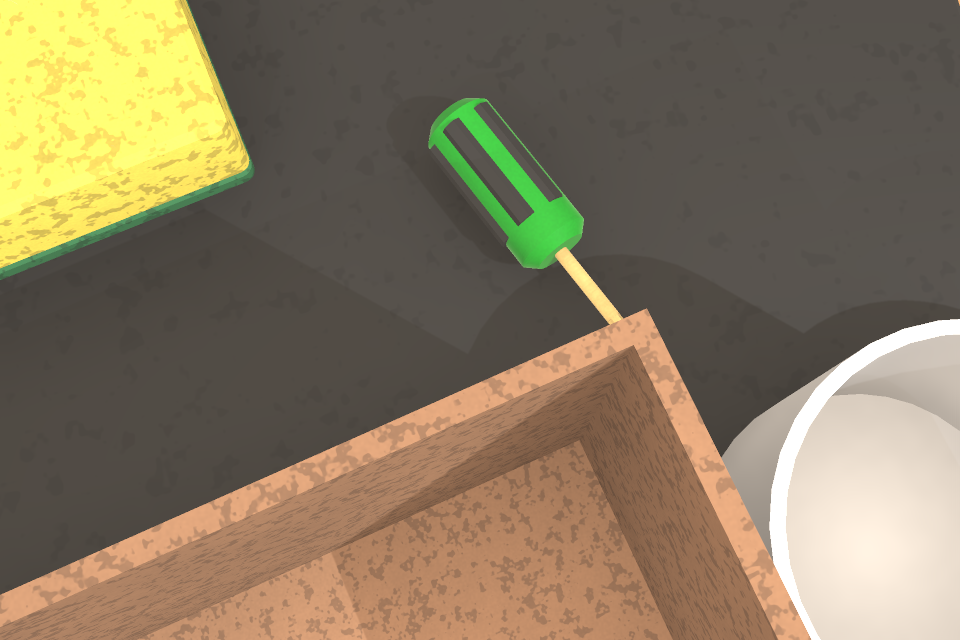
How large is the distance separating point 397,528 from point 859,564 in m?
0.11

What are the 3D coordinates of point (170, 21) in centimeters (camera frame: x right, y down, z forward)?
(-7.6, -7.4, 27.7)

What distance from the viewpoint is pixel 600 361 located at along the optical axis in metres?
0.17

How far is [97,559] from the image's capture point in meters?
0.17

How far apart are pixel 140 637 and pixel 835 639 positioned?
6.66 inches

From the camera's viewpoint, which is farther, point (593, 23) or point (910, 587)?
point (593, 23)

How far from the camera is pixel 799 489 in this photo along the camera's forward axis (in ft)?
0.92

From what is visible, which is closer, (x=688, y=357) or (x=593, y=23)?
(x=688, y=357)

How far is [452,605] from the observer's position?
27.6 cm

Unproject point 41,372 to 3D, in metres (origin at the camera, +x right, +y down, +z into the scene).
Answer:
(-0.115, 0.014, 0.295)

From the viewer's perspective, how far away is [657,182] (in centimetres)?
30.4

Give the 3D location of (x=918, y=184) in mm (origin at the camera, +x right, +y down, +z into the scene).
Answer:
(118, -37, 303)

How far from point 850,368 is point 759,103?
116 mm

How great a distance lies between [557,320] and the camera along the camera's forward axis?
0.30 metres

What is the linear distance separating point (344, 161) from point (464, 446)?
0.431 ft

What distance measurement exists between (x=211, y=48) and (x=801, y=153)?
6.54 inches

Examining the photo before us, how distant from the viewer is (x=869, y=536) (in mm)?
278

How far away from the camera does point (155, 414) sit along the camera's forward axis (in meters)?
0.29

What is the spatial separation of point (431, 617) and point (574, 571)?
3.7 cm

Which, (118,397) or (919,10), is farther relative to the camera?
(919,10)

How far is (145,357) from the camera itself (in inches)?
11.61
